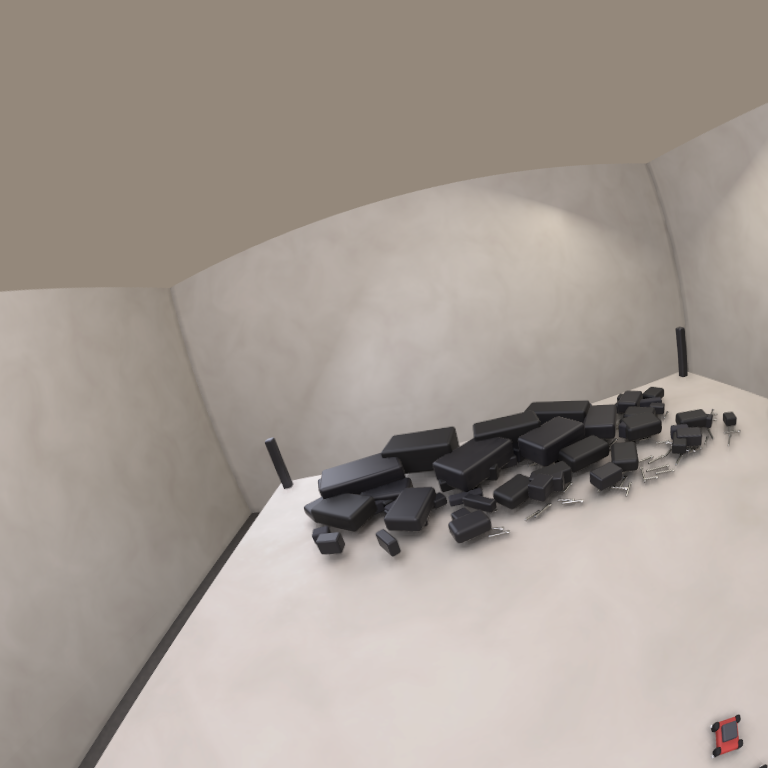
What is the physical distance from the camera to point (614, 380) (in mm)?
2468

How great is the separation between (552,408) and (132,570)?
8.324ft

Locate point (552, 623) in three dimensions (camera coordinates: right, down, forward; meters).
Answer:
(0.372, 0.529, 0.546)

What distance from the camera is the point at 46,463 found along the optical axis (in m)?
1.115

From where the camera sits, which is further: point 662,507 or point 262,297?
point 262,297

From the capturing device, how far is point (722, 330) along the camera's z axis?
178.5cm

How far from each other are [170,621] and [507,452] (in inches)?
92.53

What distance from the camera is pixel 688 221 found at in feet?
5.885

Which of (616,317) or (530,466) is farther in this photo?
(616,317)

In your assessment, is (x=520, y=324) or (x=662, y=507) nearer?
(x=662, y=507)

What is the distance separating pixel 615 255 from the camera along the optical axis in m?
2.232

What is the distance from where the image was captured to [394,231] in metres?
2.356

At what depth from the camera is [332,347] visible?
8.489 ft

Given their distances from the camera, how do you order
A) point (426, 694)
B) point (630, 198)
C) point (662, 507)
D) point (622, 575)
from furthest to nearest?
point (630, 198) → point (662, 507) → point (622, 575) → point (426, 694)

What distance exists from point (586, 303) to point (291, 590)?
9.043 feet

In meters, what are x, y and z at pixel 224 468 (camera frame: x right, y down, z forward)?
(-1.480, 0.784, 2.821)

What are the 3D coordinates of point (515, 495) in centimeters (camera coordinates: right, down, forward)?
(41.5, 35.2, 96.8)

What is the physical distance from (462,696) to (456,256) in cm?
251.0

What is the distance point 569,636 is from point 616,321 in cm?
266.6

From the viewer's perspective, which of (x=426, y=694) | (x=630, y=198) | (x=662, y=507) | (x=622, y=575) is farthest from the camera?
(x=630, y=198)

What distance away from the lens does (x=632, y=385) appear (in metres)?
2.461

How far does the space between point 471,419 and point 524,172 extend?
2.071m

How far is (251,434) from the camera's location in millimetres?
2811
